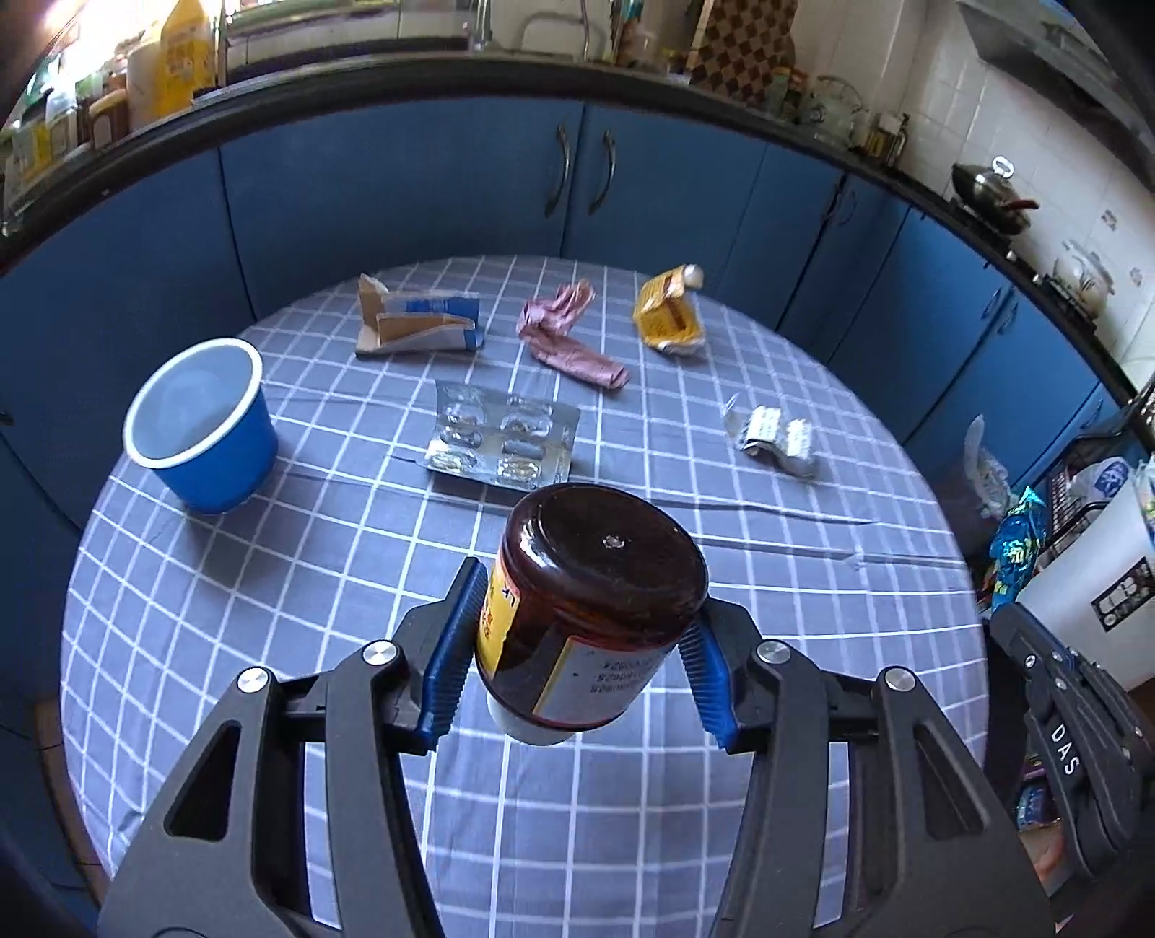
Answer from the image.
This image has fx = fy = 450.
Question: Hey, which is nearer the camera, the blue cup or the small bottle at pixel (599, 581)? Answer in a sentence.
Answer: For the blue cup versus the small bottle at pixel (599, 581), closer to the camera is the small bottle.

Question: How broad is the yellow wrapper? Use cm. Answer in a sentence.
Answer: The estimated width of the yellow wrapper is 4.3 centimeters.

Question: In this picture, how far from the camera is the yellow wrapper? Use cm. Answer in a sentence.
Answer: From where the picture was taken, the yellow wrapper is about 30.4 centimeters away.

